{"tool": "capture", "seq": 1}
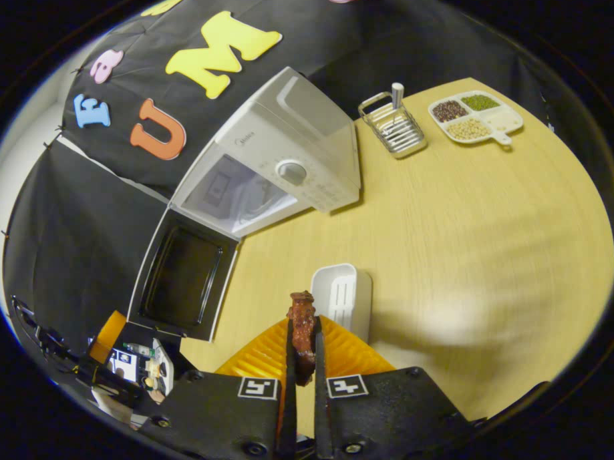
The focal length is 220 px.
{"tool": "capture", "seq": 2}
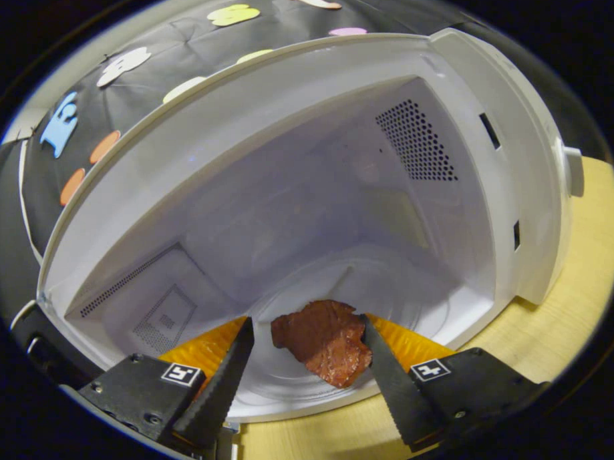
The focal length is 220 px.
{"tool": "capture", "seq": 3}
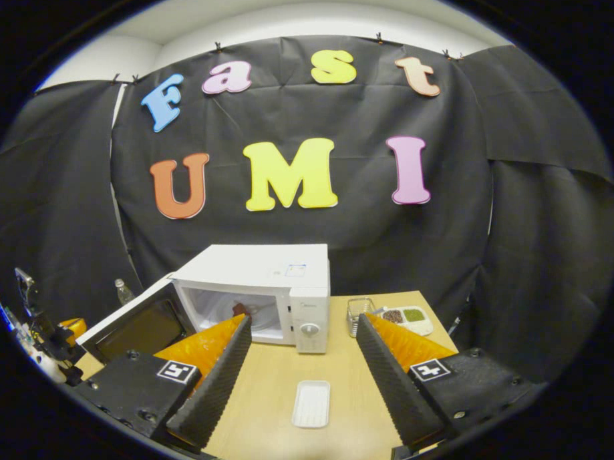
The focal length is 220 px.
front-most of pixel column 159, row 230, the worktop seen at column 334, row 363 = the worktop seen at column 334, row 363
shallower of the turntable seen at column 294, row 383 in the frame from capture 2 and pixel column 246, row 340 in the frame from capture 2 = pixel column 246, row 340 in the frame from capture 2
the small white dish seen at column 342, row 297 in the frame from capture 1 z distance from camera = 28.1 centimetres
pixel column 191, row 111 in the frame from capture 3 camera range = 74.3 centimetres
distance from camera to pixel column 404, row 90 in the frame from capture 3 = 68.3 centimetres
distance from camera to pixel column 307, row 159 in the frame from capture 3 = 82.3 centimetres
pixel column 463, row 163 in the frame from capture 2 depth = 9.2 centimetres
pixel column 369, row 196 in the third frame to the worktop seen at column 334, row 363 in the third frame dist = 68.4 centimetres
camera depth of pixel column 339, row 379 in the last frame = 39.9 centimetres
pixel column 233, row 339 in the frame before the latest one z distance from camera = 10.0 centimetres
